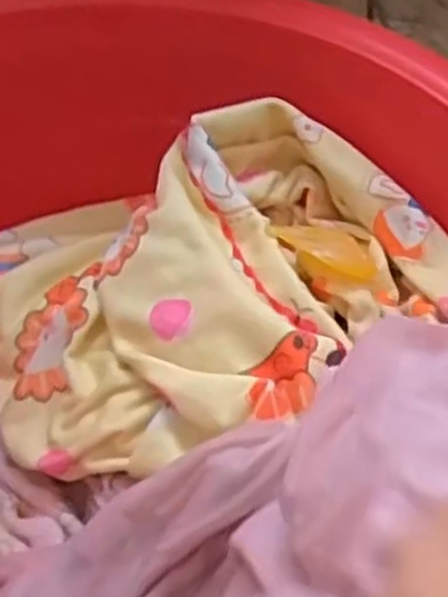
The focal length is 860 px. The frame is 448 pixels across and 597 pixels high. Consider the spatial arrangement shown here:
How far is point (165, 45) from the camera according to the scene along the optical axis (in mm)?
627

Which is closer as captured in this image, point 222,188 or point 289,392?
point 289,392

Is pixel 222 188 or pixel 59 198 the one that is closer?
pixel 222 188

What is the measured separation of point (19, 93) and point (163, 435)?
11.22 inches

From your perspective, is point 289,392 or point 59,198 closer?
point 289,392

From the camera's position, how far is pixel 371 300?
0.539 meters

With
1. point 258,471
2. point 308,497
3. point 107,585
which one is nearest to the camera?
point 308,497

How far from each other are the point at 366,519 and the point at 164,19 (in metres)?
0.400

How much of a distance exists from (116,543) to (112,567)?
1.3 cm

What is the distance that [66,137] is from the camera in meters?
0.678

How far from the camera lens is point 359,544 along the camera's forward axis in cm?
34.9

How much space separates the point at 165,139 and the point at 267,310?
8.83 inches

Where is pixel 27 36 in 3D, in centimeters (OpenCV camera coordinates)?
(-14.1, -18.7, 61.6)

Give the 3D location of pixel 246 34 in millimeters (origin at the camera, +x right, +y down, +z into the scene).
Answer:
(15, -191, 606)

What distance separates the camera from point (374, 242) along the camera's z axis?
1.917ft

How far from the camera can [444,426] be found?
367 millimetres

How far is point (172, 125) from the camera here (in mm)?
680

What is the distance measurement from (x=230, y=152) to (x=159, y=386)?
180 millimetres

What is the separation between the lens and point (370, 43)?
22.29 inches

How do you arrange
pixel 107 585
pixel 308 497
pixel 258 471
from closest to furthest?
pixel 308 497, pixel 258 471, pixel 107 585

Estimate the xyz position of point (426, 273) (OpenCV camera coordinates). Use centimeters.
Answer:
(13.1, -1.5, 55.2)

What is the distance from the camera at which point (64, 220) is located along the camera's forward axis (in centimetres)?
71.2

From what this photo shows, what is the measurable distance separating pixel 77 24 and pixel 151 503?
1.088 feet
